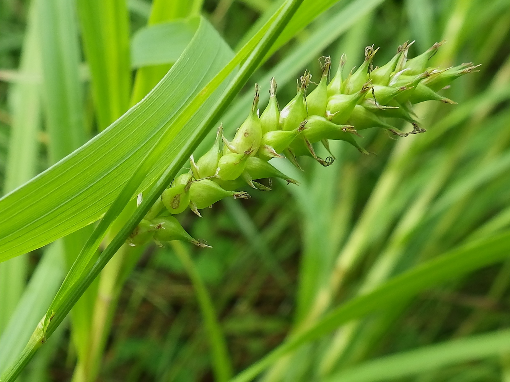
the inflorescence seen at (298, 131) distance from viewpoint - 66 millimetres
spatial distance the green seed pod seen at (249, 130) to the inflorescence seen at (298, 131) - 6 millimetres
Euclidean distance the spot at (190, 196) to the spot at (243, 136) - 9 millimetres
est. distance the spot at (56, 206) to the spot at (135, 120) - 13 millimetres
